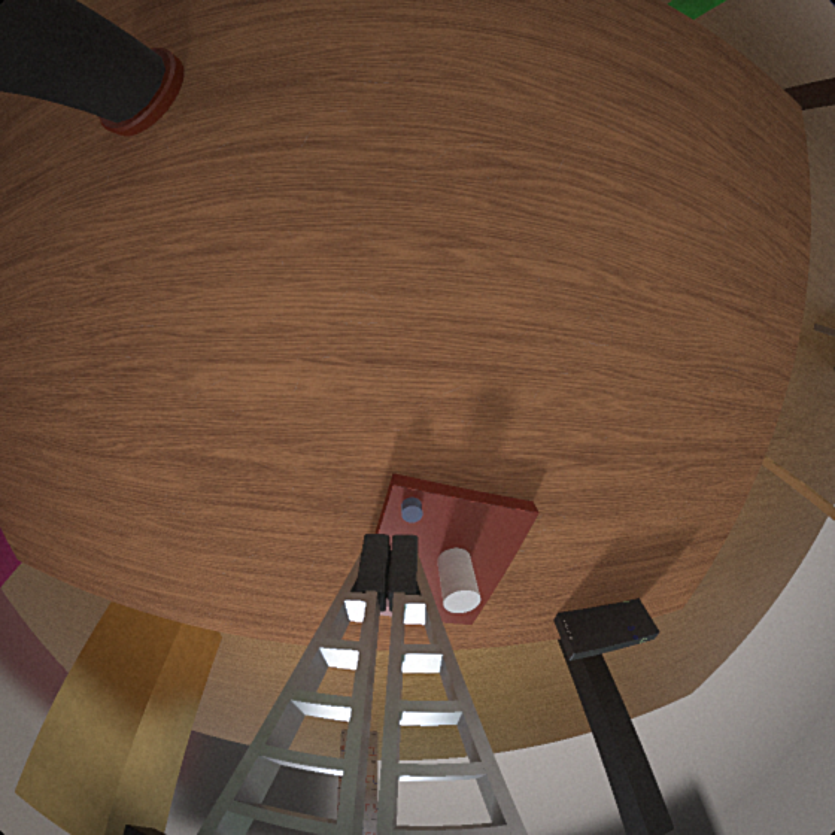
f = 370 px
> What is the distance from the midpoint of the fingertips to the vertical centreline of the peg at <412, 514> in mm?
104
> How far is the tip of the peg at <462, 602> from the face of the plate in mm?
55
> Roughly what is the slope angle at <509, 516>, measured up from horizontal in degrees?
2
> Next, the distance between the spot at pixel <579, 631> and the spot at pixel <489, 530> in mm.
235
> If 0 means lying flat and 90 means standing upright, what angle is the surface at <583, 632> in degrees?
90
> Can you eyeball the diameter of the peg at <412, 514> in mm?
18
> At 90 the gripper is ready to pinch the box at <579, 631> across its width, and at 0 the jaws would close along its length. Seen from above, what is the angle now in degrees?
4
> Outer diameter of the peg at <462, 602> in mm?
33
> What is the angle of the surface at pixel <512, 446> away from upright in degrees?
90
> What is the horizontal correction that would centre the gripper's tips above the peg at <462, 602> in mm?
183
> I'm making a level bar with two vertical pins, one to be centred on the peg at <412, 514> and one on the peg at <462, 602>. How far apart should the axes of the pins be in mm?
82
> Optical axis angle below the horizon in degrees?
67
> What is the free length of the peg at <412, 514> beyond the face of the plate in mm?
13
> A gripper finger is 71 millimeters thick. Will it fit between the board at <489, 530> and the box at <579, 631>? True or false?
true
